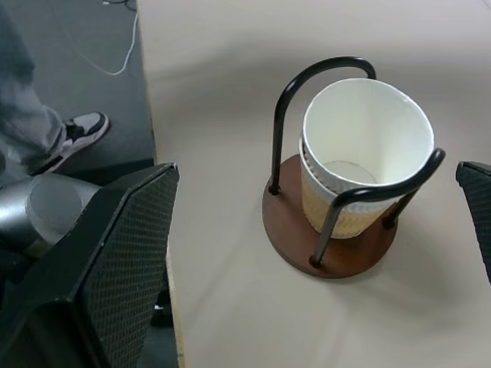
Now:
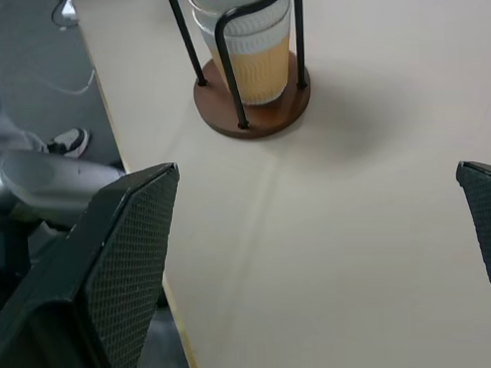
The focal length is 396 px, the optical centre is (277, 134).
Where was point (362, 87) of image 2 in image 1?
[453, 239]
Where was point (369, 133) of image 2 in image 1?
[454, 304]
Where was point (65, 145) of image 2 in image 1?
[84, 129]
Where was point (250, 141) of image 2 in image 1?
[317, 279]
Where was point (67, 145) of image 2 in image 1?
[86, 129]
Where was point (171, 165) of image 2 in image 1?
on the gripper
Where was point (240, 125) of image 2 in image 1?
[312, 261]
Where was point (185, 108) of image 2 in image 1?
[250, 215]
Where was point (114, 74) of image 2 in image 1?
[177, 147]
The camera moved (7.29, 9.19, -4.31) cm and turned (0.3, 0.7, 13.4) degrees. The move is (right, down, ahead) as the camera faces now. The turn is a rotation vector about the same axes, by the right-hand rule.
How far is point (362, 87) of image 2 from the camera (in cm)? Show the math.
In image 1: (453, 239)
Lens distortion: small
Without the rotation = (453, 239) rotated by (-0.3, -0.7, -13.4) degrees = (467, 198)
Shift in y = 198 - 87 = 111 px
Pixels from centre = 198 - 134 = 64 px
Depth = (focal length * move down - pixels from centre * move ahead) / shift = (396 * 9.19 - 64 * (-4.31)) / 111 = (3639.24 - (-275.84)) / 111 = 3915.08 / 111 = 35.3 cm
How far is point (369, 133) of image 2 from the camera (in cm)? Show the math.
In image 1: (454, 304)
Lens distortion: small
Without the rotation = (454, 304) rotated by (-0.3, -0.7, -13.4) degrees = (483, 260)
Shift in y = 260 - 133 = 127 px
Pixels from centre = 260 - 134 = 126 px
Depth = (focal length * move down - pixels from centre * move ahead) / shift = (396 * 9.19 - 126 * (-4.31)) / 127 = (3639.24 - (-543.06)) / 127 = 4182.3 / 127 = 32.9 cm
